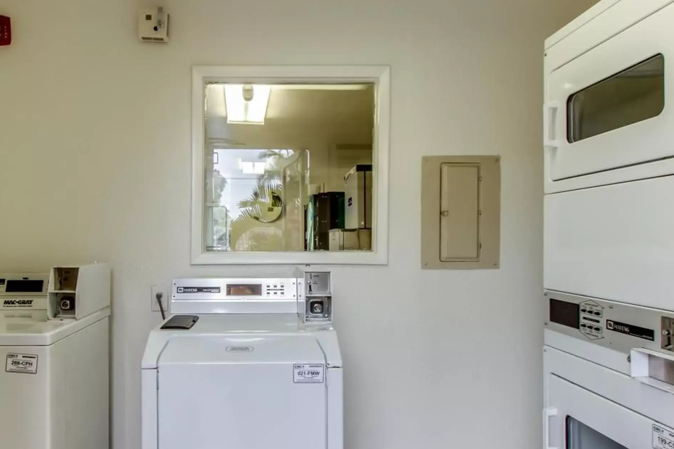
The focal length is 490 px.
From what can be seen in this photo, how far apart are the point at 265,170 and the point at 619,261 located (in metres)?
1.71

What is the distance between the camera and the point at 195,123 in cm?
243

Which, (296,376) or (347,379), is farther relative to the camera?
(347,379)

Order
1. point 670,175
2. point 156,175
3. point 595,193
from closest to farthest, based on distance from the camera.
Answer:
point 670,175 < point 595,193 < point 156,175

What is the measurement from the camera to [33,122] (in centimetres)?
233

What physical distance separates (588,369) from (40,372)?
1785 millimetres

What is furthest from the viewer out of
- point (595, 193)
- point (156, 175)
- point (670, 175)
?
point (156, 175)

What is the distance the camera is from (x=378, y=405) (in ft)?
8.08

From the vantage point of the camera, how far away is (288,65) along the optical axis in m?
2.51

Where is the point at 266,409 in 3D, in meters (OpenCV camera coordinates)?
(-0.24, 0.61, 1.54)

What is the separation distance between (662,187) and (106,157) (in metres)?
2.23

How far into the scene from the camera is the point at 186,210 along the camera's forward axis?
94.8 inches

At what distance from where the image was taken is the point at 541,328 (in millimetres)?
2624

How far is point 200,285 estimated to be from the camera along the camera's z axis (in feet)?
7.30

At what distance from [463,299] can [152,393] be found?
5.42 feet

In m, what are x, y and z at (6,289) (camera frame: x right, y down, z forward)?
(-1.48, 0.29, 1.98)

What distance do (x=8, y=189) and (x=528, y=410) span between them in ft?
9.45

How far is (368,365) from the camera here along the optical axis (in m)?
2.47

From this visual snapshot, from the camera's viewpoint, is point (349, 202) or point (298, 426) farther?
point (349, 202)

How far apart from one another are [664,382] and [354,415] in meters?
1.45

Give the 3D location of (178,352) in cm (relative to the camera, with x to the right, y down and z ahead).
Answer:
(-54, 44, 158)

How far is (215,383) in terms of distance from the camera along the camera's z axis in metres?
1.53

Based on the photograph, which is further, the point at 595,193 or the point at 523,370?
the point at 523,370
